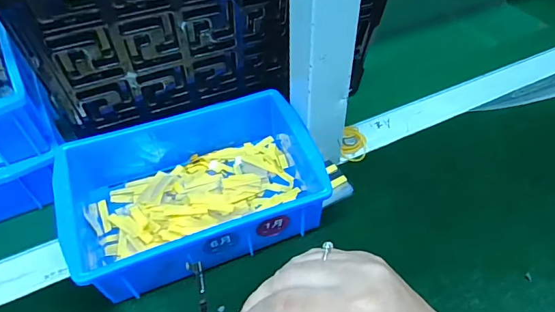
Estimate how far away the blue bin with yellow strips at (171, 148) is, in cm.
37.7
